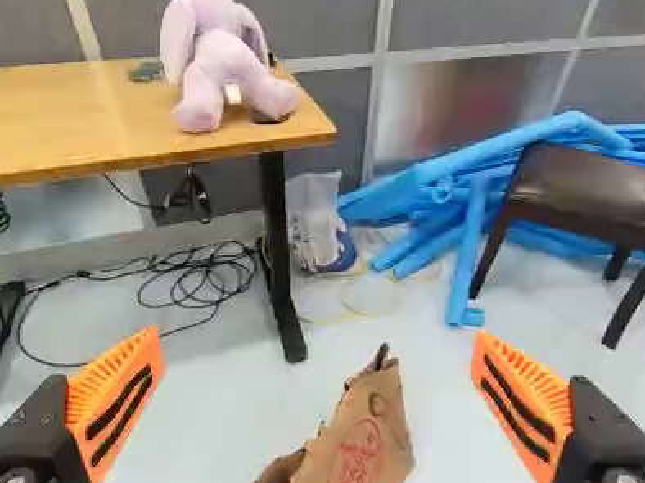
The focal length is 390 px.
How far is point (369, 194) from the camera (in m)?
1.54
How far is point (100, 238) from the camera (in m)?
1.41
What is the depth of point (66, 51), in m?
1.04
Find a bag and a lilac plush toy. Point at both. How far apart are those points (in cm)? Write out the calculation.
Bag: pixel (356, 477), depth ≈ 77.9 cm
Lilac plush toy: pixel (210, 64), depth ≈ 70.2 cm
Gap across the image ≈ 82.9 cm
Depth gap = 77.9 - 70.2 = 7.7 cm
Straight-line distance = √(gap across the image² + depth gap²) = √(82.9² + 7.7²) = 83.3 cm
